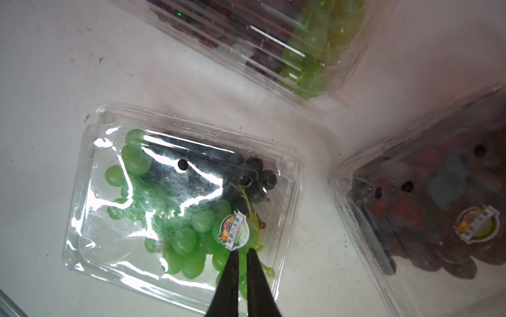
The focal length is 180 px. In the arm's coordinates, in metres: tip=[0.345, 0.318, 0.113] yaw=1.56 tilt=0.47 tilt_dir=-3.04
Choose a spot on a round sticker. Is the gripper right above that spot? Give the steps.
Round sticker: at (233, 230)
Where the gripper would land: (248, 230)
Offset right in the picture: about -0.012 m
Offset up in the picture: about -0.001 m
Picture right, in the arm's axes = (cos(yaw), sin(yaw)) = (cos(1.56), sin(1.56)) = (0.011, 1.000)
Picture up, in the arm's axes = (-sin(yaw), cos(yaw)) = (-1.000, 0.011)
Move = offset right * picture right + offset up * picture up = -0.012 * (0.011, 1.000) + (-0.001) * (-1.000, 0.011) = (0.001, -0.012) m
New position = tip + move = (0.345, 0.318) + (0.001, -0.012) = (0.346, 0.306) m
Distance to move = sqrt(0.001^2 + (-0.012)^2) = 0.012 m
Lined up (within 0.02 m)? 0.012 < 0.02, so yes
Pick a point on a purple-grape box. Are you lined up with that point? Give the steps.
Purple-grape box: at (438, 205)
Where the gripper would land: (248, 230)
Offset right in the picture: about 0.127 m
Offset up in the picture: about 0.021 m
Picture right, in the arm's axes = (cos(yaw), sin(yaw)) = (cos(1.56), sin(1.56)) = (0.011, 1.000)
Picture up, in the arm's axes = (-sin(yaw), cos(yaw)) = (-1.000, 0.011)
Move = offset right * picture right + offset up * picture up = 0.127 * (0.011, 1.000) + 0.021 * (-1.000, 0.011) = (-0.020, 0.127) m
New position = tip + move = (0.345, 0.318) + (-0.020, 0.127) = (0.325, 0.445) m
Distance to move = sqrt((-0.020)^2 + 0.127^2) = 0.129 m
Lined up (within 0.02 m)? 0.129 >= 0.02, so no
